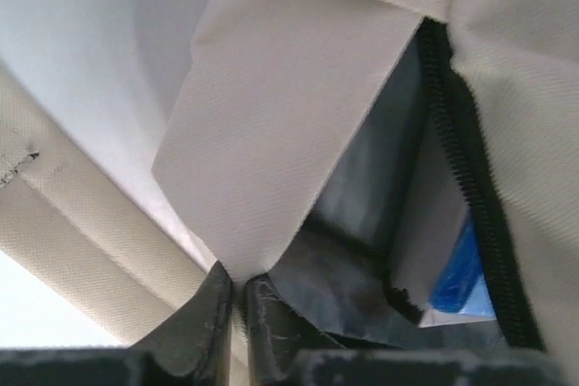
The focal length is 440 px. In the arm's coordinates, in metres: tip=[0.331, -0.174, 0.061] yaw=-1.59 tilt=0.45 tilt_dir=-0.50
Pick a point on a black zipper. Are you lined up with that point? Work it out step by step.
Black zipper: at (451, 107)
Where the gripper would land: (213, 203)
Gap right in the picture ≈ 0.059 m
Gap up in the picture ≈ 0.055 m
Picture right, in the arm's axes = (cos(yaw), sin(yaw)) = (cos(-1.59), sin(-1.59)) = (-0.019, -1.000)
Picture up, in the arm's axes = (-sin(yaw), cos(yaw)) = (1.000, -0.019)
Move = gap right * picture right + gap up * picture up = 0.059 * (-0.019, -1.000) + 0.055 * (1.000, -0.019) = (0.054, -0.060) m
Goal = tip + move = (0.331, -0.174) + (0.054, -0.060) = (0.385, -0.234) m
Length of the move = sqrt(0.054^2 + (-0.060)^2) = 0.081 m
Lined up (within 0.02 m)? 0.081 >= 0.02, so no
